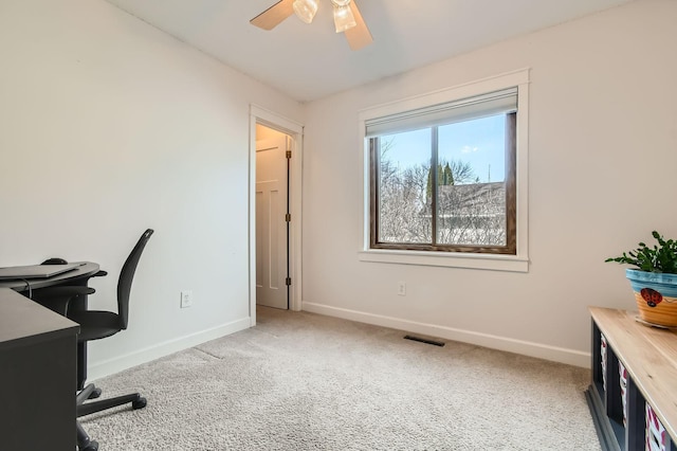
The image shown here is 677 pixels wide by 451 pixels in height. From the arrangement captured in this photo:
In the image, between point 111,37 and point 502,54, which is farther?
point 502,54

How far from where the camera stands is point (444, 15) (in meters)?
2.11

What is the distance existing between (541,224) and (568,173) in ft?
1.29

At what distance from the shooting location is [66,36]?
5.97 feet

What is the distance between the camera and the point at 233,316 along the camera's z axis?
2.80 m

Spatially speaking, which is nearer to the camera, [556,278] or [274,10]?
[274,10]

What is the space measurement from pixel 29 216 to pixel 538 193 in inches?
125

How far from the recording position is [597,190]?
6.76 feet

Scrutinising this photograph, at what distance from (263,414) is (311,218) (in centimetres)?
218

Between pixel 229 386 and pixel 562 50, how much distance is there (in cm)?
310

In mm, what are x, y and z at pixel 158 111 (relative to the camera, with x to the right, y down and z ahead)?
(-1304, -822, 2250)

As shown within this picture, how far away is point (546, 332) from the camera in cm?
223

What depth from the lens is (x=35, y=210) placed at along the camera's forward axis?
5.59ft

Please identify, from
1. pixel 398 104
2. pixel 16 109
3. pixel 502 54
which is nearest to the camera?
pixel 16 109

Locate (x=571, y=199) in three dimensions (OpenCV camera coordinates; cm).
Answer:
(160, -18, 214)

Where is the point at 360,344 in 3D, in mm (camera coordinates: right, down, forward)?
(174, 955, 2498)

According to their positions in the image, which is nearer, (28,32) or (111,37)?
(28,32)

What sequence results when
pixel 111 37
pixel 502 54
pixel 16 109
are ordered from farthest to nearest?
pixel 502 54 > pixel 111 37 > pixel 16 109

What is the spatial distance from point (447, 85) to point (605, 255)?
1715 millimetres

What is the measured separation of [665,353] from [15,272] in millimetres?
2583

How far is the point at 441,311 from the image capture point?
2670 millimetres

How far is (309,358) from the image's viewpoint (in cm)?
223

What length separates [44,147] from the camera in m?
1.74
